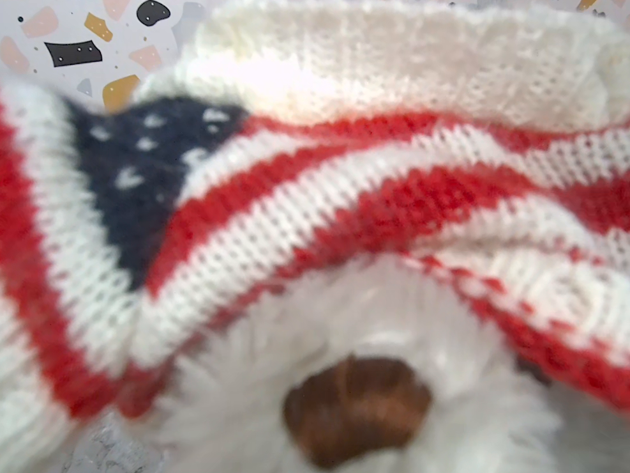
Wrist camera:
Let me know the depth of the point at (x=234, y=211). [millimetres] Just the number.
63
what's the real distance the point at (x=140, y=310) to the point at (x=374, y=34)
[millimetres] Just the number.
58
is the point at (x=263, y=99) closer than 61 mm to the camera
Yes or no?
No.
